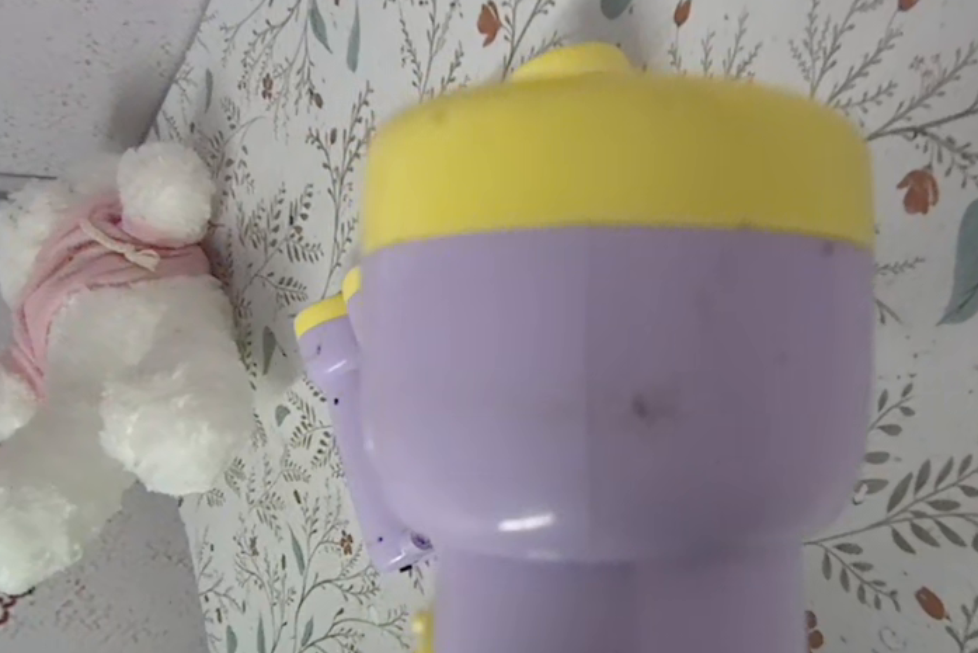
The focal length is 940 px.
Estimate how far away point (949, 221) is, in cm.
24.9
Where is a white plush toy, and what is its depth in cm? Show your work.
Pixel: (119, 398)
Edges: (50, 576), (161, 142)
Apparent size = √((161 - 50)² + (576 - 142)²) = 448 px
Real size ≈ 23.8 cm
Distance from the camera = focal length · real size / apparent size = 940 · 23.8 / 448 = 49.9 cm
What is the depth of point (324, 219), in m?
0.509
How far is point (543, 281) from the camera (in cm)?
7.3
